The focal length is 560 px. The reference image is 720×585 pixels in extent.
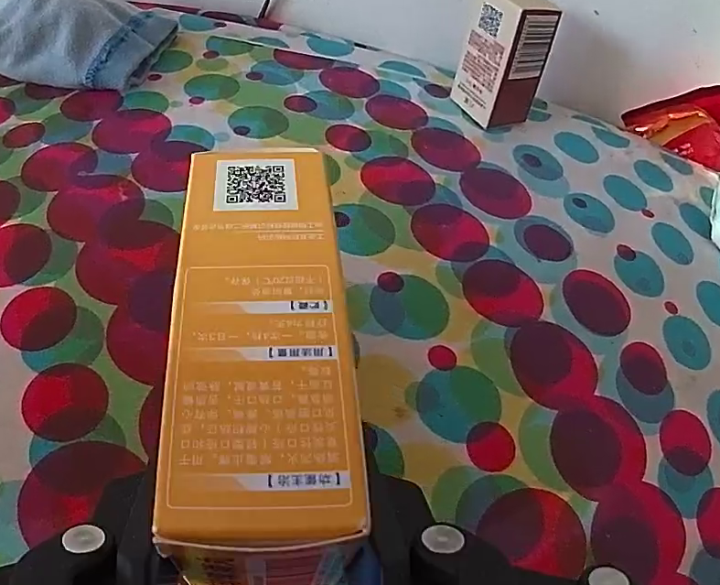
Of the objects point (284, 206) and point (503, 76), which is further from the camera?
point (503, 76)

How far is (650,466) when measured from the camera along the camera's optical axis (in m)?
0.147

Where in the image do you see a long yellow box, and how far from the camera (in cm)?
(260, 346), 8.8 cm

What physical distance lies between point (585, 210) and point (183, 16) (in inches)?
8.85

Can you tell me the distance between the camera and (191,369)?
8.4 centimetres

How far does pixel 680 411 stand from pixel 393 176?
13.4cm

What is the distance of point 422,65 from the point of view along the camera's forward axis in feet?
0.896

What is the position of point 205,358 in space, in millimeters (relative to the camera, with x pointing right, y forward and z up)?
(-24, 85, -10)

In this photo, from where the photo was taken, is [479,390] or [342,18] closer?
[479,390]

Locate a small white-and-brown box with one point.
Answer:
[507, 58]

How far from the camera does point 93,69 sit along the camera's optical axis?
0.205 meters

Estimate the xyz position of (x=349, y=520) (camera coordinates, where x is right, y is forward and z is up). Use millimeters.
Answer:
(-1, 74, -32)

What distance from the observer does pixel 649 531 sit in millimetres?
134

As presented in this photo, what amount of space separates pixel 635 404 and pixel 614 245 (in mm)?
73

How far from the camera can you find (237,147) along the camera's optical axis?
0.674 ft

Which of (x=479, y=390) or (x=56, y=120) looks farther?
(x=56, y=120)

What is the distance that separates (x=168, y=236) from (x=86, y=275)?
2.9 cm

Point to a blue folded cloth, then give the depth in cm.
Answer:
(68, 35), 20.3 cm

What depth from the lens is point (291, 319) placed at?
0.303 feet

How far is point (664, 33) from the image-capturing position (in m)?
0.240
